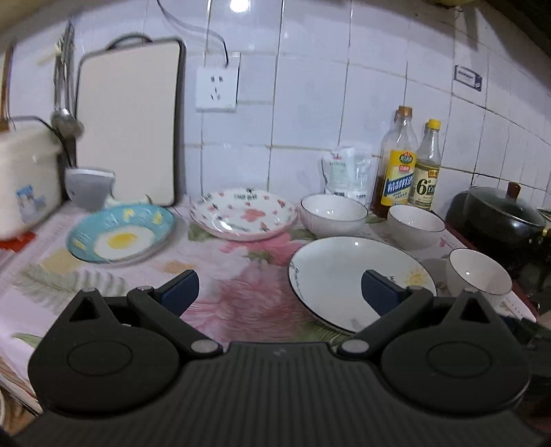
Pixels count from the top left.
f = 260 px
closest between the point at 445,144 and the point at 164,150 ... The point at 164,150.
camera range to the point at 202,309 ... 0.280 meters.
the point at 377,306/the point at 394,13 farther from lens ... The point at 394,13.
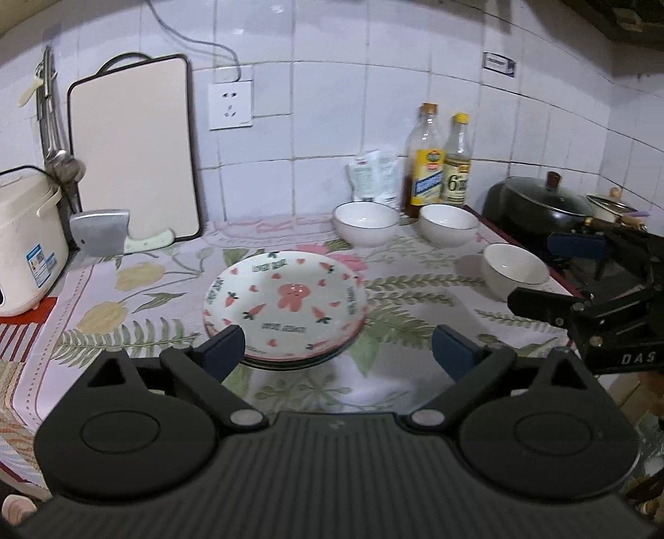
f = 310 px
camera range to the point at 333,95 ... 0.560 meters.
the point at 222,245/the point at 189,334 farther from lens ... The point at 222,245.
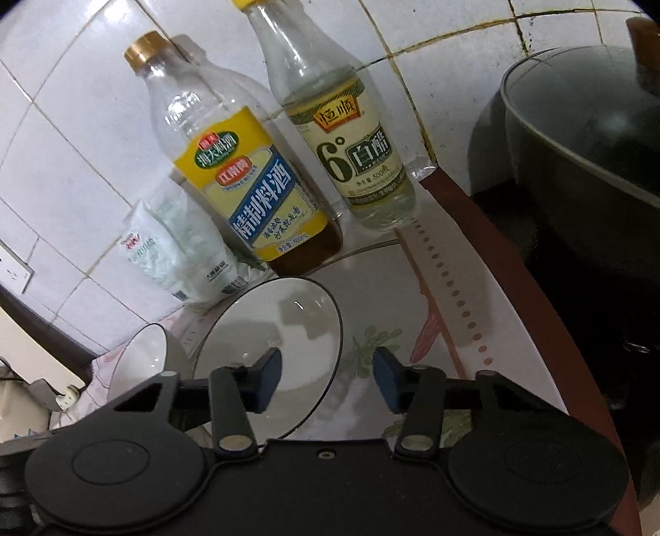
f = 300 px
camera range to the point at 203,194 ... 0.227 meters.
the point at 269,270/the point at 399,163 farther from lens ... The point at 269,270.
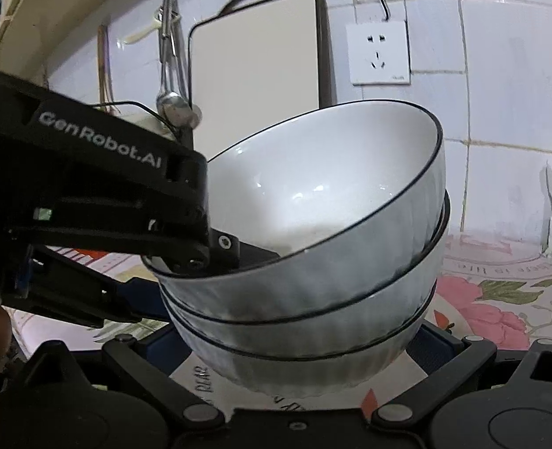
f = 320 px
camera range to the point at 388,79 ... 0.397 meters.
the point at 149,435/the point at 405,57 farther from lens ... The point at 405,57.
